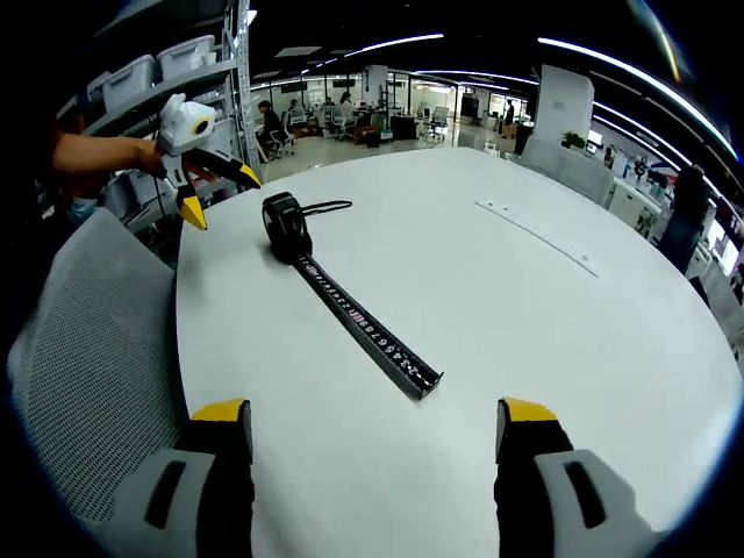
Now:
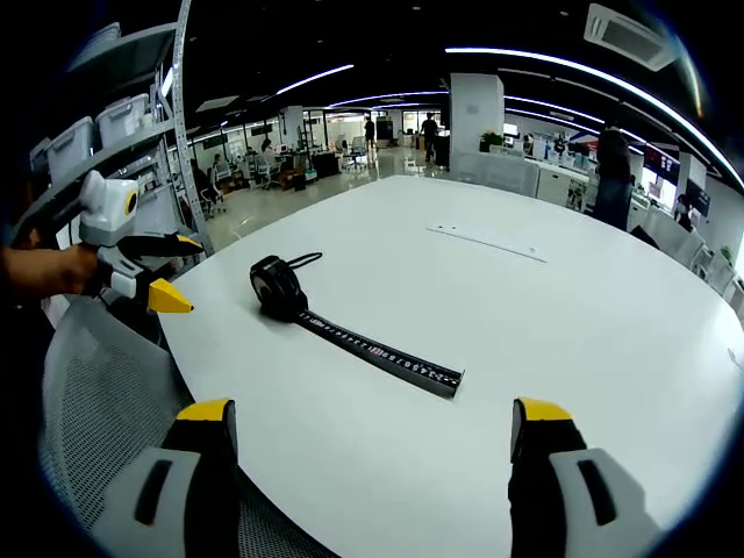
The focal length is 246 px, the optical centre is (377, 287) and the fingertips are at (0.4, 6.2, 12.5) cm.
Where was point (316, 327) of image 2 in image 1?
[309, 274]
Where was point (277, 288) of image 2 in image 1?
[279, 226]
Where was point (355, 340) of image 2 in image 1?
[340, 297]
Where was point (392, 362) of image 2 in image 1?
[367, 334]
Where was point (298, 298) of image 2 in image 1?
[302, 240]
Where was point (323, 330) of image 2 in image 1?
[314, 279]
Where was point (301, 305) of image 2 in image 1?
[305, 249]
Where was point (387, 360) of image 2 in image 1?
[362, 331]
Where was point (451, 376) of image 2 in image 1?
[426, 374]
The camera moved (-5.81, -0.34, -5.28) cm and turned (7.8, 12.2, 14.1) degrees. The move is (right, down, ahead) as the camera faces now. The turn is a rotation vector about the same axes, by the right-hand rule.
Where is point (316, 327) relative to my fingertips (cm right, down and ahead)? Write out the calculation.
In image 1: (309, 274)
Lens distortion: small
Without the rotation = (309, 274) rotated by (-7.8, -12.2, -14.1) degrees = (251, 333)
Shift in x = 251 − 316 = -65 px
Pixels from centre = 251 − 377 = -126 px
Depth = (focal length × move right − pixels from centre × move ahead) ÷ shift = (246 × (-5.81) − (-126) × (-5.28)) ÷ (-65) = (-1429.26 − 665.28) ÷ (-65) = -2094.54 ÷ (-65) = 32.2 cm
Right of the camera ≈ -8.2 cm
Down from the camera ≈ 5.4 cm
From the fingertips = (right, down, depth) − fingertips = (-8.2, 5.4, 32.2) − (0.4, 6.2, 12.5) = (-8.6, -0.8, 19.7) cm
Between the fingers? no
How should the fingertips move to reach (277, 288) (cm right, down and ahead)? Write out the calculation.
In image 1: (279, 226)
Lens distortion: small
Without the rotation = (279, 226) rotated by (-7.8, -12.2, -14.1) degrees = (205, 290)
Shift in x = 205 − 277 = -72 px
Pixels from centre = 205 − 377 = -172 px
Depth = (focal length × move right − pixels from centre × move ahead) ÷ shift = (246 × (-5.81) − (-172) × (-5.28)) ÷ (-72) = (-1429.26 − 908.16) ÷ (-72) = -2337.42 ÷ (-72) = 32.5 cm
Right of the camera ≈ -14.0 cm
Down from the camera ≈ 0.2 cm
From the fingertips = (right, down, depth) − fingertips = (-14.0, 0.2, 32.5) − (0.4, 6.2, 12.5) = (-14.4, -6.0, 20.0) cm
Between the fingers? no
